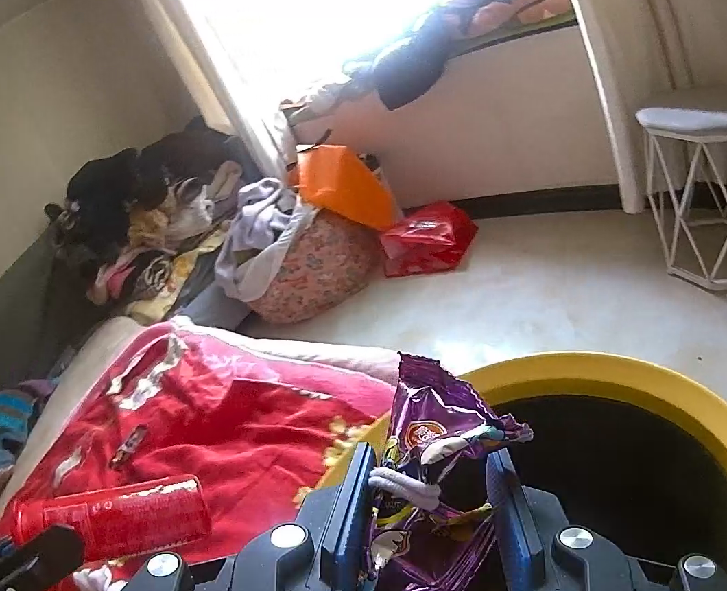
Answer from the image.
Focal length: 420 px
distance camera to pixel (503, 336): 104.3 centimeters
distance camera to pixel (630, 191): 91.3 centimeters
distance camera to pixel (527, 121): 122.2 centimeters
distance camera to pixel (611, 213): 121.5 centimeters
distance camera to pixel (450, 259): 144.4 centimeters
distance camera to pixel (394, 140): 158.2 centimeters
